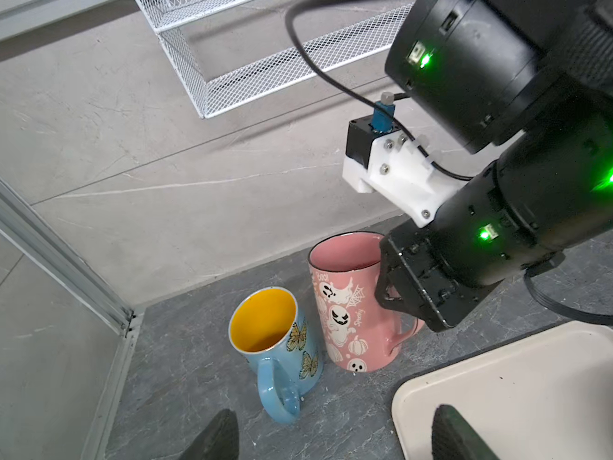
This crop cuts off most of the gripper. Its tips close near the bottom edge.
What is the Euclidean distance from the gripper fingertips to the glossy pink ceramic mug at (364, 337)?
~214 millimeters

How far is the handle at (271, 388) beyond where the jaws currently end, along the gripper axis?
~164 millimeters

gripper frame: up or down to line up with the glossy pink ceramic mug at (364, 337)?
down

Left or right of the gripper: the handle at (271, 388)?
left

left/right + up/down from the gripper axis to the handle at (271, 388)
left by 62 millimeters / down by 171 millimeters

